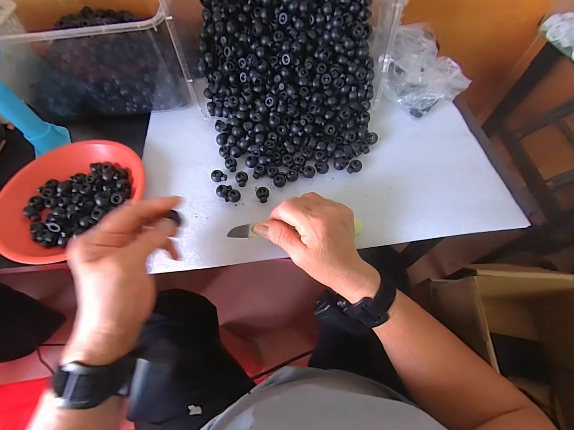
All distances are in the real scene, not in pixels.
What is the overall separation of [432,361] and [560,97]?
0.684 meters

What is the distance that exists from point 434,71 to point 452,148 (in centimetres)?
14.0

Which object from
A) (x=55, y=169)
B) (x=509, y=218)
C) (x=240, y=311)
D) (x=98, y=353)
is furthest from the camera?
(x=240, y=311)

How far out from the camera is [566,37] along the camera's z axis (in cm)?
50.9

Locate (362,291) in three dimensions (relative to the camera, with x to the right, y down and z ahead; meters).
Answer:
(0.083, 0.083, 0.290)

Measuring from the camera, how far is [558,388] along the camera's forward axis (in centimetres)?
47.9

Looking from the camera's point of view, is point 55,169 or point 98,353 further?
point 55,169

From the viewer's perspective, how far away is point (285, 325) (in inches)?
37.66

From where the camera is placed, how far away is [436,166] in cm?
39.4

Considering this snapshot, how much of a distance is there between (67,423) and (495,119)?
1021mm

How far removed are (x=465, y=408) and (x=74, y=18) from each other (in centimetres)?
84.2

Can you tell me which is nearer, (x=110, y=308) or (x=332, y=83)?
(x=110, y=308)

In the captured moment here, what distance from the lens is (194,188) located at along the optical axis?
38.0 cm

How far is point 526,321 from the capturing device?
57.4 centimetres

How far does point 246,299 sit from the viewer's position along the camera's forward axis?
97.0 cm

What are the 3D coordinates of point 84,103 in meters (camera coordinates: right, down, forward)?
(-0.343, -0.188, 0.448)

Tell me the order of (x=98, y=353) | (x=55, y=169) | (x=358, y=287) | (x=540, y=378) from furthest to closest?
(x=540, y=378) → (x=55, y=169) → (x=358, y=287) → (x=98, y=353)

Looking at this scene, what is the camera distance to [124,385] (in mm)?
242

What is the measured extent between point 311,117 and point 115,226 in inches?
11.82

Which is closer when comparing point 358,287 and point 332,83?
point 358,287

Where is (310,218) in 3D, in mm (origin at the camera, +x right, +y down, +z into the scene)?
(24, 3, 274)

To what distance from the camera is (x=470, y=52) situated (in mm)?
691

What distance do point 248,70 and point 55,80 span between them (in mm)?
307
